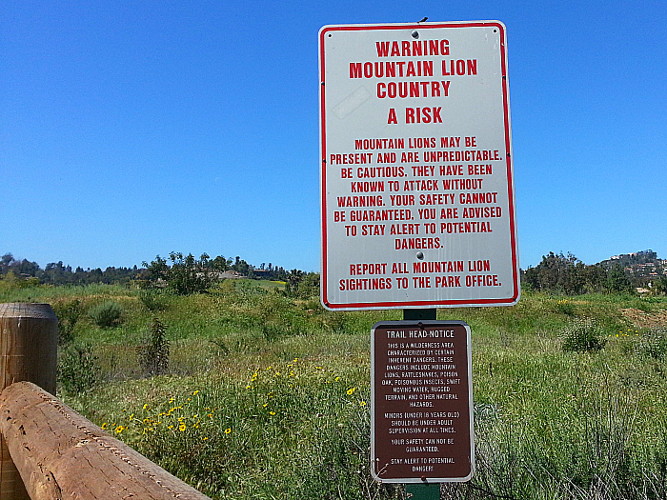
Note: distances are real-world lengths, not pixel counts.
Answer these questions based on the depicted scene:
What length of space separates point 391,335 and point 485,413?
274 centimetres

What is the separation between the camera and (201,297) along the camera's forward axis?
2506 cm

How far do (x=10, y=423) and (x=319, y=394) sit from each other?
4.25 metres

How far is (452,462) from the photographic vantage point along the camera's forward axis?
2006mm

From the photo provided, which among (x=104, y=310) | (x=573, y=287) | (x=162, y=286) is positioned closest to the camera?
(x=104, y=310)

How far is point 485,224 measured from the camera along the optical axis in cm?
209

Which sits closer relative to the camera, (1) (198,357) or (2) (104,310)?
(1) (198,357)

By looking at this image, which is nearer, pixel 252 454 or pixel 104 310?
pixel 252 454

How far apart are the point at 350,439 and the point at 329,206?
209 cm

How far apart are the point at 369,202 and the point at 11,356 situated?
144cm

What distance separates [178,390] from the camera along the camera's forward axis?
7.17 m

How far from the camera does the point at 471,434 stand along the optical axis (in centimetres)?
202

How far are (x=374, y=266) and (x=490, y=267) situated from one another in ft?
1.40

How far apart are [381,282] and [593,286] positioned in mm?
45795

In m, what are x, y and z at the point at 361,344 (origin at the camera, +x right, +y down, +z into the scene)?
(0.61, 2.06, 12.22)

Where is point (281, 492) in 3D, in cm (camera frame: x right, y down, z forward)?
(-30, 140, 323)

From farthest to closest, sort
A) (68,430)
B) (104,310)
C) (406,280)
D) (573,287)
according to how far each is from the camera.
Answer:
(573,287), (104,310), (406,280), (68,430)

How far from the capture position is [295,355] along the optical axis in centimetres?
1081

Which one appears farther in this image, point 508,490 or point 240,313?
point 240,313

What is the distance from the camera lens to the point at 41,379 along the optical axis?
2.12m

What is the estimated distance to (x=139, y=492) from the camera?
3.64 feet

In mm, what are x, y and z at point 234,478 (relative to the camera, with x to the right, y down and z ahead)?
(-702, 1627, 3988)

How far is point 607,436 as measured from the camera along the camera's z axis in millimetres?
3303
